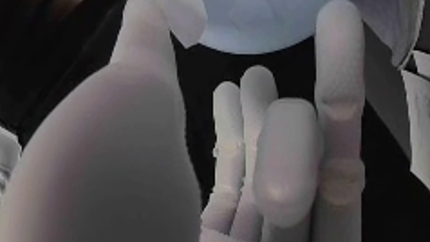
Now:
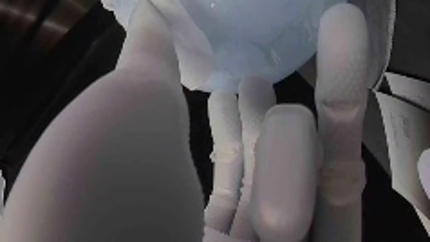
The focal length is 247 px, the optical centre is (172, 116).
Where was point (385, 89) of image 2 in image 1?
[412, 68]
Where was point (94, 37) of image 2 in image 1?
[112, 3]
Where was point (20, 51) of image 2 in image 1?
[36, 19]
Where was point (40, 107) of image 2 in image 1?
[56, 74]
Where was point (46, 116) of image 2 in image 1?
[61, 83]
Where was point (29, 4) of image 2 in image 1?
out of view
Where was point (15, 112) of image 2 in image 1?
[31, 80]
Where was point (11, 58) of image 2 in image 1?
[27, 26]
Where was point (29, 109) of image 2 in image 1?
[45, 76]
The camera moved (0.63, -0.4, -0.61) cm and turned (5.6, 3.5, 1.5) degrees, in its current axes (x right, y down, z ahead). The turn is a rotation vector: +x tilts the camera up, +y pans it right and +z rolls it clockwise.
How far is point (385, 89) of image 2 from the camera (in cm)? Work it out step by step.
In image 1: (412, 68)
Lens distortion: too large to triangulate
Depth by eye ≈ 19.6 cm
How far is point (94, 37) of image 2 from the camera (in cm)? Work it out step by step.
In image 1: (112, 3)
Lens distortion: too large to triangulate
Depth by eye ≈ 119.8 cm
